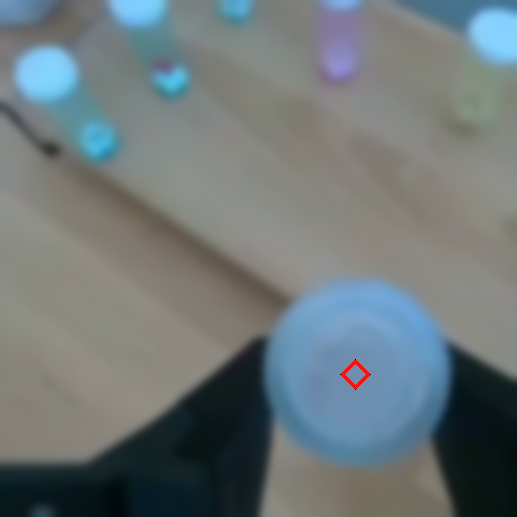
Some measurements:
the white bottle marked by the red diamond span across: 0.03 metres
